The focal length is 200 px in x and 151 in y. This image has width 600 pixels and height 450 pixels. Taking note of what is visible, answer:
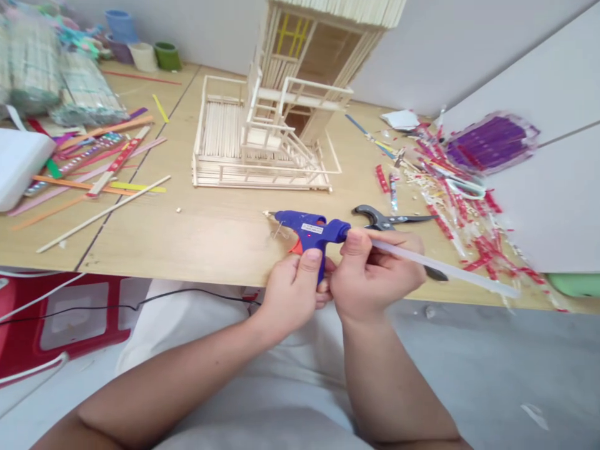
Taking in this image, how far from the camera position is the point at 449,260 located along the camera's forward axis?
39.7cm

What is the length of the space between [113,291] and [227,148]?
2.612ft

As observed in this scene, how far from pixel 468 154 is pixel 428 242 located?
336 millimetres

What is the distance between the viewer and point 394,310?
4.011 feet

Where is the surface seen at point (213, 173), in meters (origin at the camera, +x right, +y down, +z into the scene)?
(-0.140, -0.109, 0.292)

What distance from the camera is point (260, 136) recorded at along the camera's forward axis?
0.928 feet

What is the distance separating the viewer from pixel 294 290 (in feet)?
0.63

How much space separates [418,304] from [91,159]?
5.069ft

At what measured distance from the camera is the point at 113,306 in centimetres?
59.5

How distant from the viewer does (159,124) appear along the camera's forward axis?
11.72 inches

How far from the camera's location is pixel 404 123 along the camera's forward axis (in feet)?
1.90

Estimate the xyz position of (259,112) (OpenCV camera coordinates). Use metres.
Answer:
(-0.067, -0.243, 0.309)

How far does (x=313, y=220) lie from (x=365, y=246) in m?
0.06

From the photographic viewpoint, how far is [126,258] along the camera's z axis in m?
0.20

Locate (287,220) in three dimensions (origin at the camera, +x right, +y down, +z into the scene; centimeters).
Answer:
(-1.7, -0.8, 24.5)

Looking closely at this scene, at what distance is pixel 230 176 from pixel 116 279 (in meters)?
0.73

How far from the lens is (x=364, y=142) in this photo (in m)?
0.49
